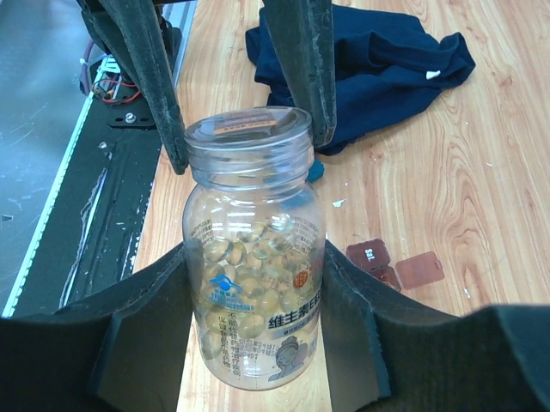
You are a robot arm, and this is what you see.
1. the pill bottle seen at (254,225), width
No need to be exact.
5 cm.
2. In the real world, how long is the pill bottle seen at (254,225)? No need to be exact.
10 cm.
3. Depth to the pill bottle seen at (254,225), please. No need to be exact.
10 cm.
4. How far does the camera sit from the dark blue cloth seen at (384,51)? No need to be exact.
39 cm.
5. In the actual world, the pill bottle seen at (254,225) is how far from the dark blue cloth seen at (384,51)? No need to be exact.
37 cm.
